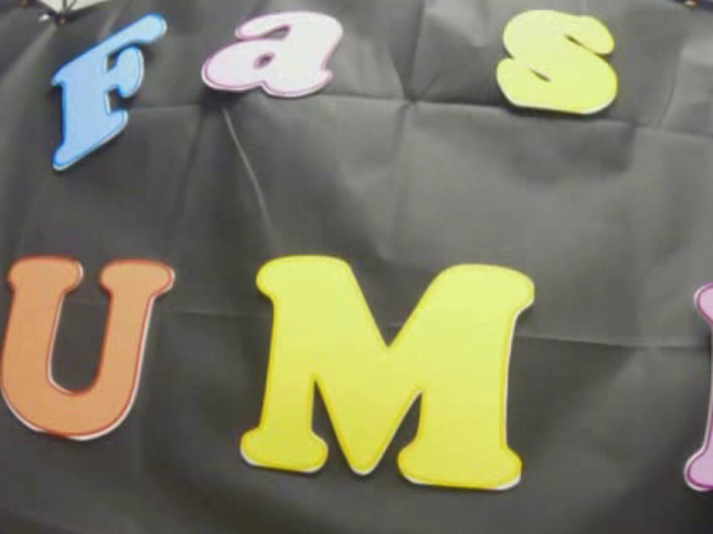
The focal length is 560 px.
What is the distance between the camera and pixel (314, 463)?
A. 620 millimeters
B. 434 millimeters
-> A. 620 millimeters
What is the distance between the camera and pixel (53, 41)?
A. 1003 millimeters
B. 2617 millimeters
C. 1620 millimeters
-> A. 1003 millimeters
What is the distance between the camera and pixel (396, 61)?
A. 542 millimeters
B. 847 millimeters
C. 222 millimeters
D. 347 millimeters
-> B. 847 millimeters
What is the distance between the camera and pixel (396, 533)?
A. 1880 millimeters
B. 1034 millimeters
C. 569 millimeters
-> C. 569 millimeters
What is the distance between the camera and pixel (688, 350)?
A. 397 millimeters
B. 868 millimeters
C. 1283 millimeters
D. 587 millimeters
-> D. 587 millimeters
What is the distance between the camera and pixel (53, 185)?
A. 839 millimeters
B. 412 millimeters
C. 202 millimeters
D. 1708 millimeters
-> A. 839 millimeters
